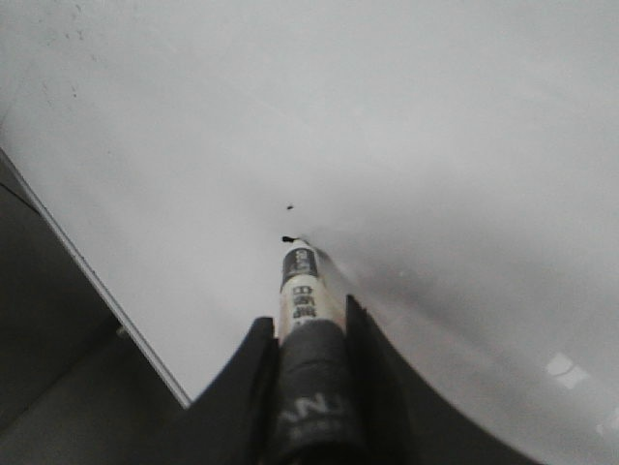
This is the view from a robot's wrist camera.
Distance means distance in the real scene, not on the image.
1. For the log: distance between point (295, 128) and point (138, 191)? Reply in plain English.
The vector from point (295, 128) to point (138, 191) has a length of 0.159 m.
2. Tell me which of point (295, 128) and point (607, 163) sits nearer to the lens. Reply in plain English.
Measured from the camera, the closer of point (295, 128) and point (607, 163) is point (607, 163).
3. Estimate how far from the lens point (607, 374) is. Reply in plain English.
The range from the camera to point (607, 374) is 0.135 m.
